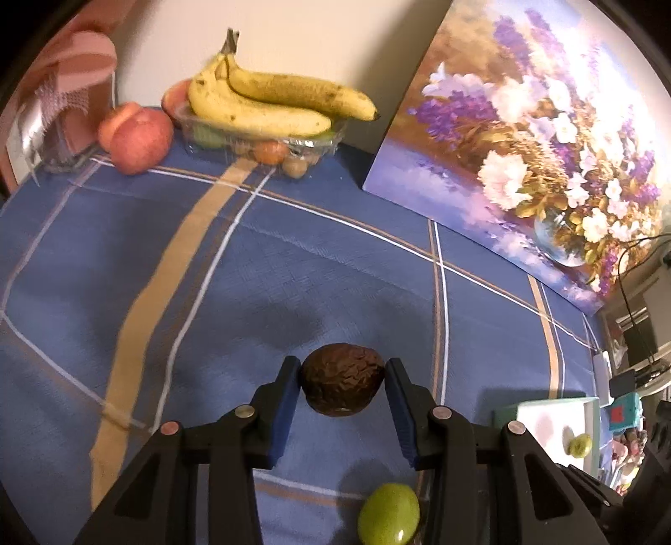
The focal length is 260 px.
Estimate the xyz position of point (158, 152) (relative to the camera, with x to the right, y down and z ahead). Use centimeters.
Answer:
(-19.2, -15.1, 19.1)

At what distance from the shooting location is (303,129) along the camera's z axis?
0.700ft

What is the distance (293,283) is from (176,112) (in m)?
0.232

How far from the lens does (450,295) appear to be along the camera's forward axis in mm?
242

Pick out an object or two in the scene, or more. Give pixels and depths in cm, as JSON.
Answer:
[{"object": "wrinkled brown fruit", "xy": [342, 385], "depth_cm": 10.3}]

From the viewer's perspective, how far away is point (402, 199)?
28.0 centimetres

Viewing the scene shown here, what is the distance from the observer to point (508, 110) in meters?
0.176

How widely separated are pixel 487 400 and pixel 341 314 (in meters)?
0.165

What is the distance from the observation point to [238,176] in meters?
0.232

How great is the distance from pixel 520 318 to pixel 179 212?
39.5 cm

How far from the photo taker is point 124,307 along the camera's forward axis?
0.461ft

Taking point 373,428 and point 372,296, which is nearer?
point 373,428

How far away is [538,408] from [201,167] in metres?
0.469

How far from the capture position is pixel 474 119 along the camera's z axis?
0.196m

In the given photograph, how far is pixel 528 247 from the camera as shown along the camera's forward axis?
297 millimetres

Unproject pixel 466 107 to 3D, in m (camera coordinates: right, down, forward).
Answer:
(0.130, -0.193, 0.189)

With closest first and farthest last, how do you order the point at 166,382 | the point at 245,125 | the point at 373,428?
the point at 166,382 → the point at 373,428 → the point at 245,125

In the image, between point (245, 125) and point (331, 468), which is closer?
point (331, 468)
